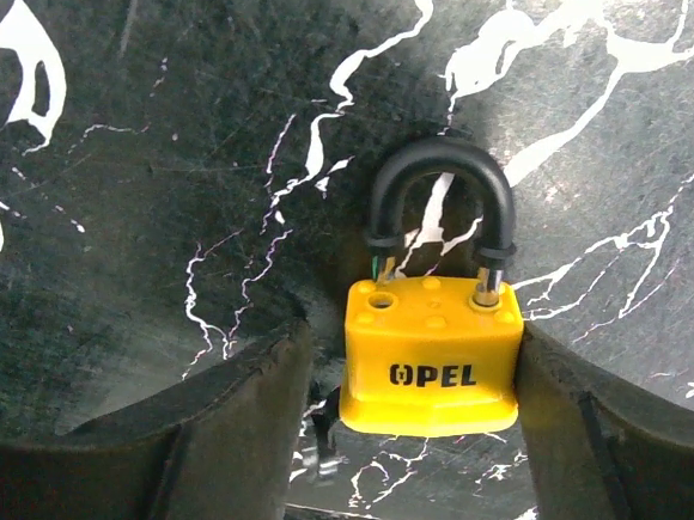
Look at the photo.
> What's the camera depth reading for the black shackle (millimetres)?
around 115 millimeters
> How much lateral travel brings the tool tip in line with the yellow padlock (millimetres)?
right by 7 millimeters
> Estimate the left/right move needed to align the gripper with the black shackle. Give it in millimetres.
right by 7 millimeters
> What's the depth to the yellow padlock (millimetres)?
around 124 millimeters
